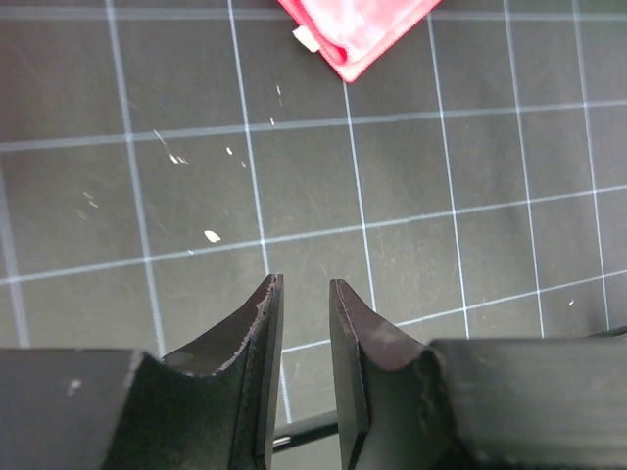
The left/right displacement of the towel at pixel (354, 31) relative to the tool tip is 4.6 cm right.
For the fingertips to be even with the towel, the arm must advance 32.2 cm.
